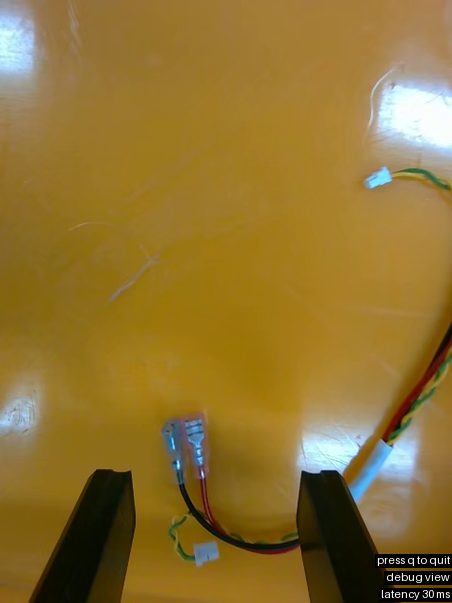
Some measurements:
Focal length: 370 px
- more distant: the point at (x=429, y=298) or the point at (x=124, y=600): the point at (x=124, y=600)
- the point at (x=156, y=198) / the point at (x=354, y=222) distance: 6 centimeters
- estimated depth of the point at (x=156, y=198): 10 centimeters
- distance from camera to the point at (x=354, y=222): 10 centimeters
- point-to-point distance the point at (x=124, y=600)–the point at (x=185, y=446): 8 centimeters
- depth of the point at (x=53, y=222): 11 centimeters
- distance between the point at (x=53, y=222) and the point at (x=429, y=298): 11 centimeters
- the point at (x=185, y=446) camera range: 13 centimeters
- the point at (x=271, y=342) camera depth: 12 centimeters
